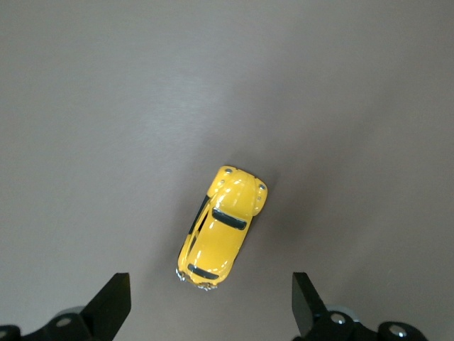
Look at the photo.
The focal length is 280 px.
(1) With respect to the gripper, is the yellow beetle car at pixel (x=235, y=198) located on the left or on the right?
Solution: right
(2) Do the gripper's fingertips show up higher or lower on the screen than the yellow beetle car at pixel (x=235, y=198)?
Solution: lower
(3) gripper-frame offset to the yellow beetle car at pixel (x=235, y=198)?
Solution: right: 0.015 m; up: 0.038 m; forward: 0.057 m
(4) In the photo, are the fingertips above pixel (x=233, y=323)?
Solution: yes
